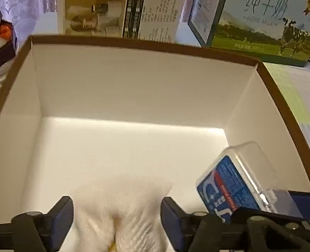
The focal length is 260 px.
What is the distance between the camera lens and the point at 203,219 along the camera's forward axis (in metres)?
0.10

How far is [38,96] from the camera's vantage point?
0.28 metres

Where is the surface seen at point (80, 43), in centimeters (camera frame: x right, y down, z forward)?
(-6.9, -7.9, 23.5)

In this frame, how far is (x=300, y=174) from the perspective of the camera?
19.5 cm

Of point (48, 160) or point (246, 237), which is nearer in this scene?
point (246, 237)

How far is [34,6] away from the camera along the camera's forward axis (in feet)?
3.98

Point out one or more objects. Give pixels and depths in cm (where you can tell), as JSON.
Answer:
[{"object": "white cloth", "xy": [121, 231]}, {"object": "big white box", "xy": [142, 97], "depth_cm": 29.5}]

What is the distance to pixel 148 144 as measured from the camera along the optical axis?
31.0 centimetres

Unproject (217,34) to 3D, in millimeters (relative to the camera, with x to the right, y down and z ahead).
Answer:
(113, -160, 435)

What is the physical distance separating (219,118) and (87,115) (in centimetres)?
16.5

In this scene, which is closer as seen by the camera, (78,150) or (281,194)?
(281,194)

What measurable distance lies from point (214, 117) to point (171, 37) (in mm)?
168

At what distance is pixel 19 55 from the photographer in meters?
0.20

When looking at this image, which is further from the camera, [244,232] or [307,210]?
[307,210]

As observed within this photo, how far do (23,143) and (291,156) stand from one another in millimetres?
248

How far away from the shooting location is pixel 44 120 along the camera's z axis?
0.983 ft

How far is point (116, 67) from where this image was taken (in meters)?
0.26

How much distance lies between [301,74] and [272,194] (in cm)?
47.7
